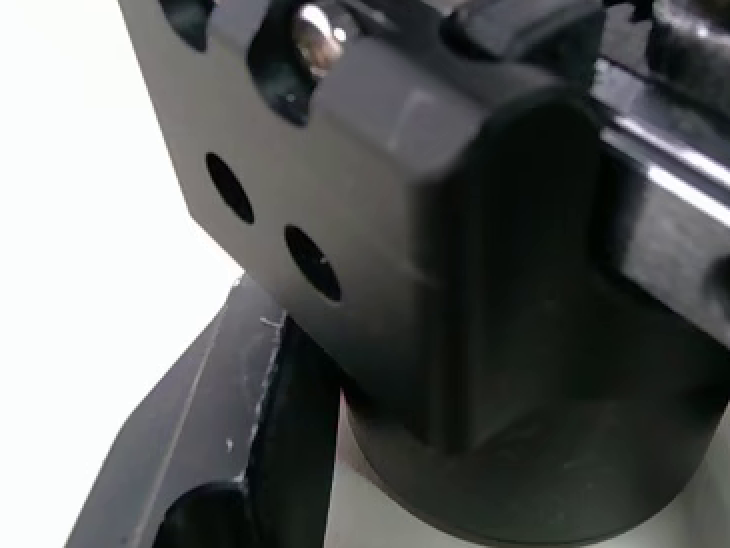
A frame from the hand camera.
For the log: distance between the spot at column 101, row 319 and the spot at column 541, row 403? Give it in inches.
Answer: Best guess: 2.9 in.
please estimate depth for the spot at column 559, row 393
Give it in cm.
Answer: It's 6.0 cm away.
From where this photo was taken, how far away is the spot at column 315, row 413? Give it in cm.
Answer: Around 7.5 cm.
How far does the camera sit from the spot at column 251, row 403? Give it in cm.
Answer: 6.4 cm.
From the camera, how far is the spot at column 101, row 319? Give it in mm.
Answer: Estimated at 115 mm.
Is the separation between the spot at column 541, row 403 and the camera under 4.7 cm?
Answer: No.
